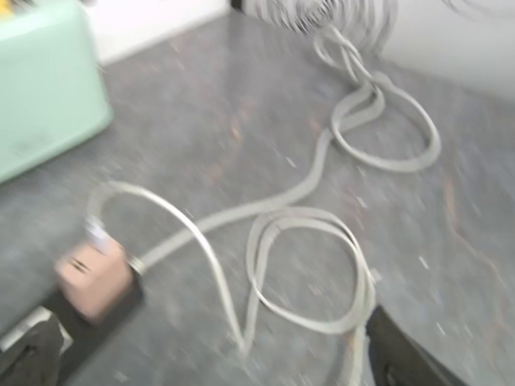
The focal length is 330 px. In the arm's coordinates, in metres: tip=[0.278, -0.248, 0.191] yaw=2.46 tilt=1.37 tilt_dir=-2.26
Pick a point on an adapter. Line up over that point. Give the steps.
Adapter: pixel (96, 284)
Going straight down, the gripper lands: below the image
Error right in the image ~ -0.076 m
Error up in the image ~ 0.079 m
Image right, in the arm's axes = (cos(yaw), sin(yaw)) = (cos(2.46), sin(2.46)) = (-0.777, 0.630)
Image up, in the arm's axes = (-sin(yaw), cos(yaw)) = (-0.630, -0.777)
Move = error right * image right + error up * image up = -0.076 * (-0.777, 0.630) + 0.079 * (-0.630, -0.777) = (0.009, -0.109) m
New position = tip + move = (0.278, -0.248) + (0.009, -0.109) = (0.287, -0.357) m
Distance to move = sqrt(0.009**2 + (-0.109)**2) = 0.109 m
Lined up before the move (within 0.02 m)? 0.109 >= 0.02, so no
